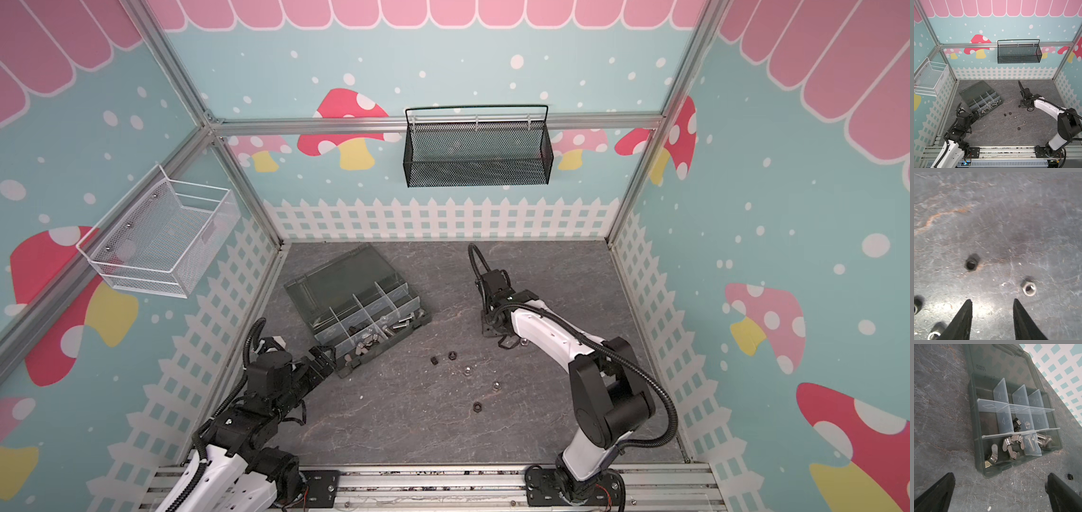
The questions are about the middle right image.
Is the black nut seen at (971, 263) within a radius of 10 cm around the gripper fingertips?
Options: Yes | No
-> Yes
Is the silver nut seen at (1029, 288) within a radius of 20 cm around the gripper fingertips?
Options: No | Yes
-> Yes
